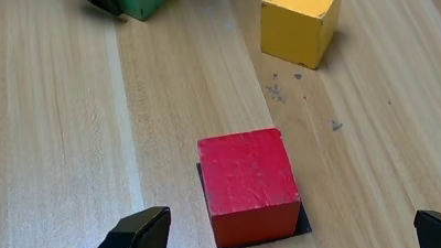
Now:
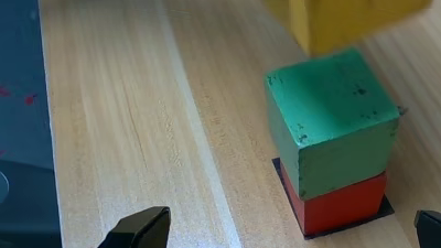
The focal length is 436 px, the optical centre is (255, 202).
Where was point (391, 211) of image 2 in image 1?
[309, 229]
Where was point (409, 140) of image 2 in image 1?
[338, 157]
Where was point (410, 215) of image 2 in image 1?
[328, 234]
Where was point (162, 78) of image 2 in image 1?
[95, 65]
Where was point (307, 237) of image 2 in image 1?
out of view
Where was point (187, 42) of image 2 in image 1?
[128, 29]
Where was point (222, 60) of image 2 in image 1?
[161, 52]
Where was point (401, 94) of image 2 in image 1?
[338, 108]
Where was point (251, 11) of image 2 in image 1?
[199, 3]
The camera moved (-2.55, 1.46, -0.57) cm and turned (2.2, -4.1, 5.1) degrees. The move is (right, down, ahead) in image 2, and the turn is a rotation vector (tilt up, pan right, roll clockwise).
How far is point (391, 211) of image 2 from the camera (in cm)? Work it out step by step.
In image 1: (309, 229)
Lens distortion: small
With the camera's turn undone = (309, 229) rotated by (-2.2, 4.1, -5.1) degrees = (344, 240)
Parallax in x = 344 − 391 = -47 px
Pixels from centre = 344 − 255 = 89 px
Depth = (focal length × move right − pixels from centre × move ahead) ÷ parallax = (436 × (-2.55) − 89 × (-0.57)) ÷ (-47) = (-1111.8 − (-50.73)) ÷ (-47) = -1061.07 ÷ (-47) = 22.6 cm
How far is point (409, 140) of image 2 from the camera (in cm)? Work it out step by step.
In image 1: (338, 157)
Lens distortion: small
With the camera's turn undone = (338, 157) rotated by (-2.2, 4.1, -5.1) degrees = (367, 165)
Parallax in x = 367 − 409 = -42 px
Pixels from centre = 367 − 255 = 112 px
Depth = (focal length × move right − pixels from centre × move ahead) ÷ parallax = (436 × (-2.55) − 112 × (-0.57)) ÷ (-42) = (-1111.8 − (-63.84)) ÷ (-42) = -1047.96 ÷ (-42) = 25.0 cm
